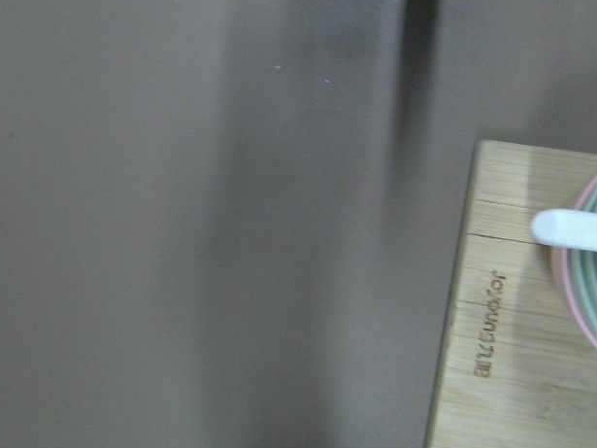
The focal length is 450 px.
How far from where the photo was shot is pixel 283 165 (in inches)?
12.89

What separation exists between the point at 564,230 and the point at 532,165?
0.373ft

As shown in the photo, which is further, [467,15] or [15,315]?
[15,315]

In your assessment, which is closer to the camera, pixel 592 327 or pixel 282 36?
pixel 592 327

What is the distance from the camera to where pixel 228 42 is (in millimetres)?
333

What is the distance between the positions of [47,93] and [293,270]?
0.23 m

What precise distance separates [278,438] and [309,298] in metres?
0.10

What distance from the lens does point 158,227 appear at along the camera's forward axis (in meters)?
0.34

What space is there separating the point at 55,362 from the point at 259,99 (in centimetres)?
25.0

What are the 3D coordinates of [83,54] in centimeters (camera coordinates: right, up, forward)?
(-16.3, 12.9, 34.2)

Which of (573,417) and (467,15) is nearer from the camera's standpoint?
(573,417)

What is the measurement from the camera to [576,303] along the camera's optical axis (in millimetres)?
229

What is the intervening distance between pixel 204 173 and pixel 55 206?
117mm

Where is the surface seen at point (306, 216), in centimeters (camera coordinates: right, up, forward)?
(0.6, 0.6, 32.6)

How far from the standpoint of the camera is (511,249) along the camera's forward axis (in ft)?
0.97

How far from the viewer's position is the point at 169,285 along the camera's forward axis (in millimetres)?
334

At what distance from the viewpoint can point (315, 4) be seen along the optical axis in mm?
327

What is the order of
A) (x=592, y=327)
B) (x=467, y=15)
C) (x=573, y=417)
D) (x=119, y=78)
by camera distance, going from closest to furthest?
(x=592, y=327)
(x=573, y=417)
(x=467, y=15)
(x=119, y=78)

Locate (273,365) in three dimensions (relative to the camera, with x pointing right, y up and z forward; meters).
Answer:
(-0.018, -0.103, 0.326)

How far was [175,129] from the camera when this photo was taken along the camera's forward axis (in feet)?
1.10

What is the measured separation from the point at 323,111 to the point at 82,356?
0.26 m

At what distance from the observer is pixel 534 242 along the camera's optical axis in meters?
0.29

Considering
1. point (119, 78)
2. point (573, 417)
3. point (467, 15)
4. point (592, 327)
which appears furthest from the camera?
point (119, 78)
